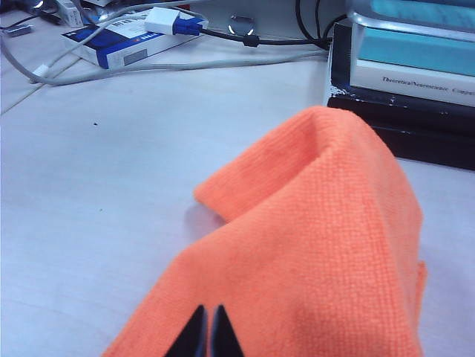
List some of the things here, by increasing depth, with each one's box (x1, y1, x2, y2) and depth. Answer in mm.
- orange cloth: [104, 107, 426, 357]; 132 mm
- teal book: [356, 0, 475, 77]; 308 mm
- white book: [350, 57, 475, 107]; 313 mm
- black box: [327, 24, 475, 170]; 319 mm
- gray cable: [0, 57, 81, 115]; 389 mm
- white and blue box: [62, 13, 208, 69]; 447 mm
- white cable adapter: [145, 7, 180, 35]; 475 mm
- black cable: [200, 29, 328, 48]; 496 mm

